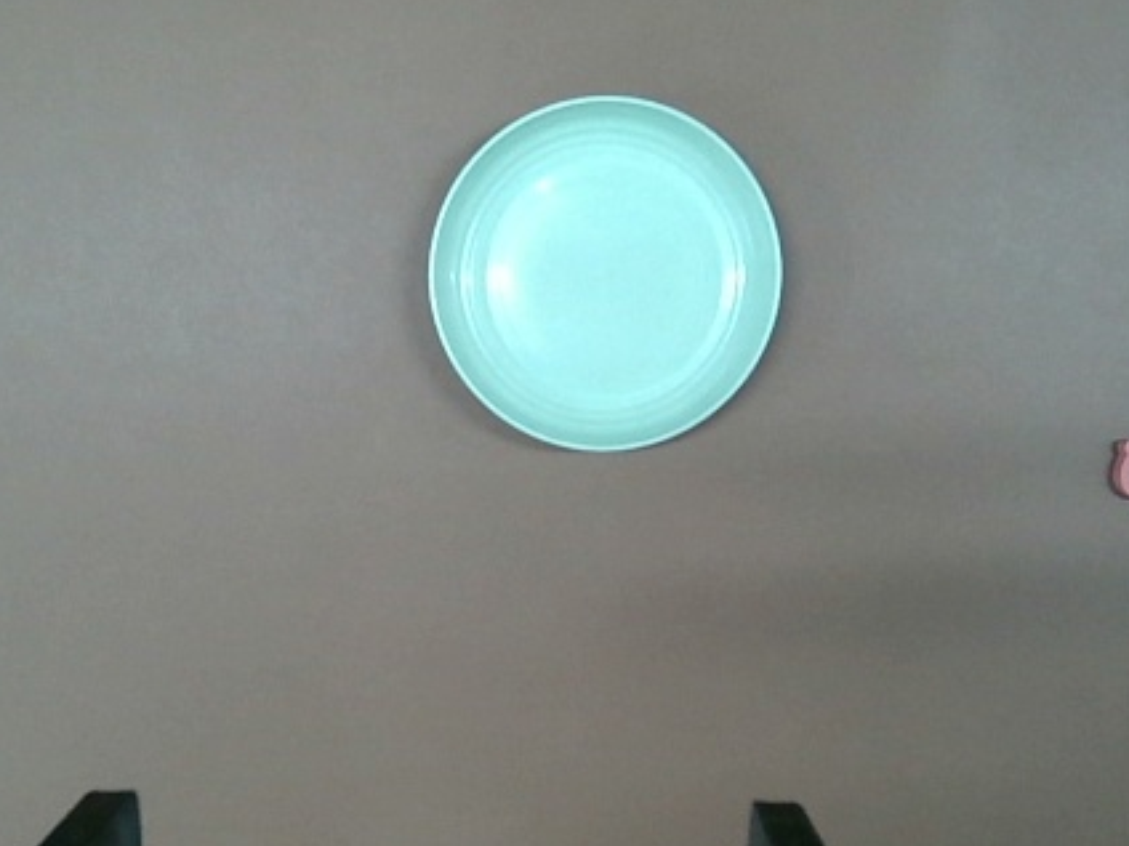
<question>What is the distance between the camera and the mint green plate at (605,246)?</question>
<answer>The depth is 60.3 centimetres.</answer>
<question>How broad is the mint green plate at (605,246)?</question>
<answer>19.8 centimetres wide.</answer>
